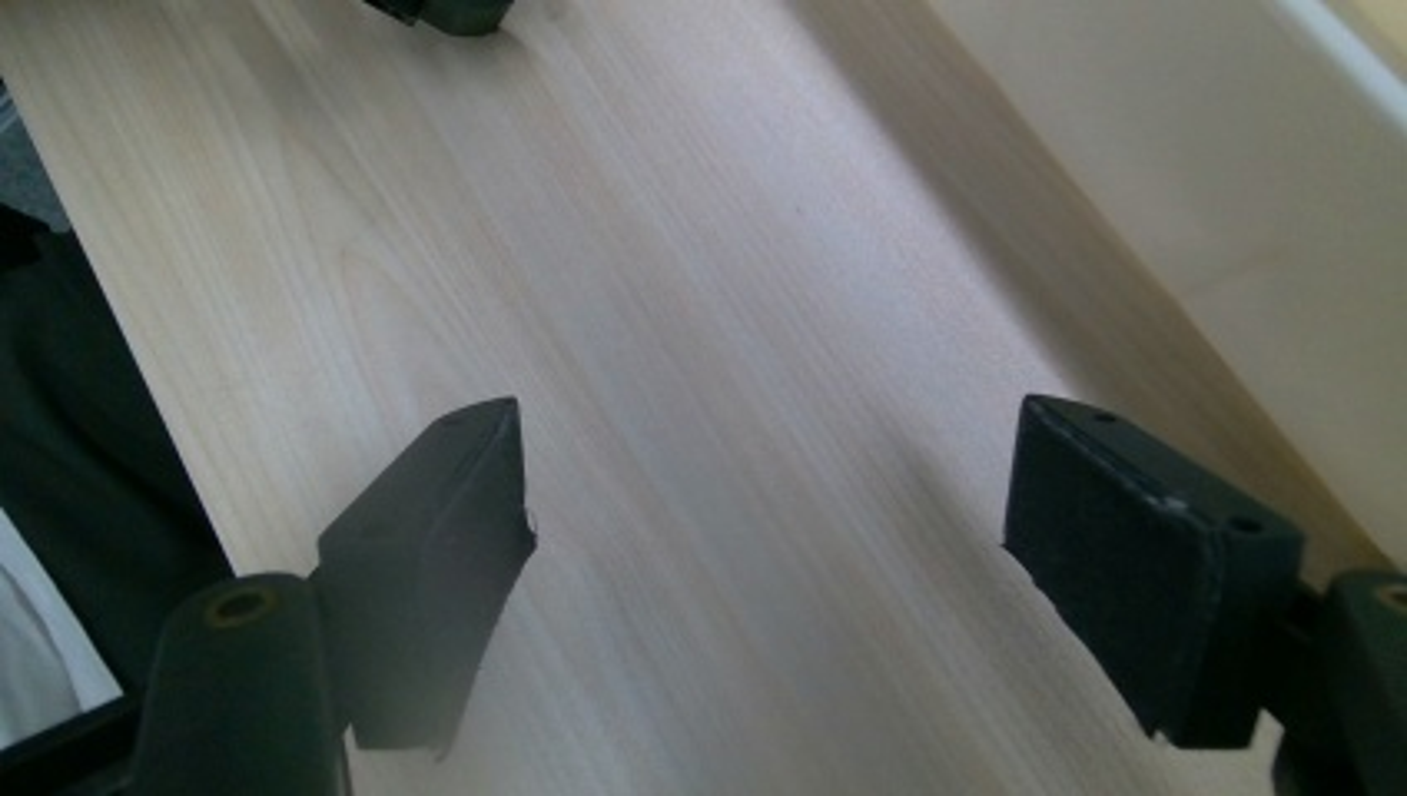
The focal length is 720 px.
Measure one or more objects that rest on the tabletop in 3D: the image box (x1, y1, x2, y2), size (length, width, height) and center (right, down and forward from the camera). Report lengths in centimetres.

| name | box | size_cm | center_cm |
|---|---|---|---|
| black plastic object | [1005, 398, 1301, 750] | [4.1, 2.1, 7.1] | [6.0, 2.2, 11.2] |

